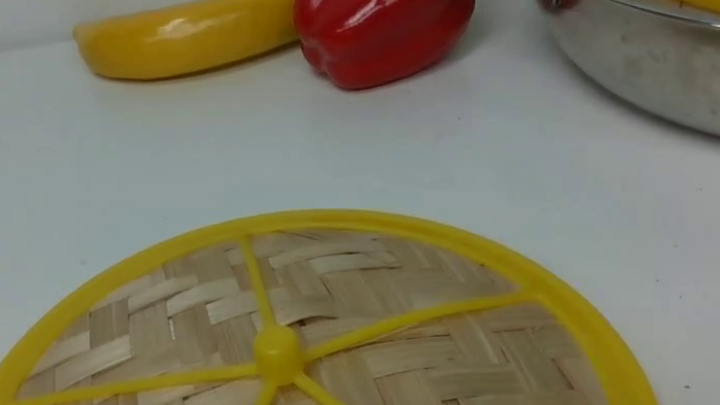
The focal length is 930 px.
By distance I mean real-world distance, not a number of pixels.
the point at (58, 315) ↔ the point at (357, 26) distance	205 mm
the point at (55, 270) camera range	374 mm
nearer item, the point at (357, 26) vs the point at (58, 315)	The point at (58, 315)
the point at (163, 307) / the point at (515, 397) distance	128 mm
the point at (328, 53) camera range	464 mm
camera depth of the point at (515, 397)	288 mm
estimated depth of the point at (54, 212)	410 mm
